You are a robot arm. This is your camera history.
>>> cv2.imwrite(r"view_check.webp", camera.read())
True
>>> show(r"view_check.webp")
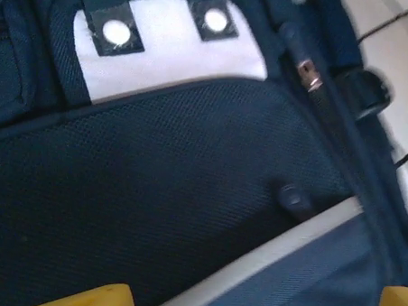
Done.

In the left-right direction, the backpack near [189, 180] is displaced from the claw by 0.031 m left.
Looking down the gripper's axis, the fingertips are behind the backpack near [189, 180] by 0.081 m.
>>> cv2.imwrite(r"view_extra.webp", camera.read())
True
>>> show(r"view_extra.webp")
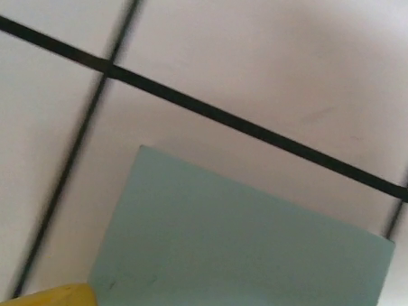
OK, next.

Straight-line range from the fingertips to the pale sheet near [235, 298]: 0.006 m.
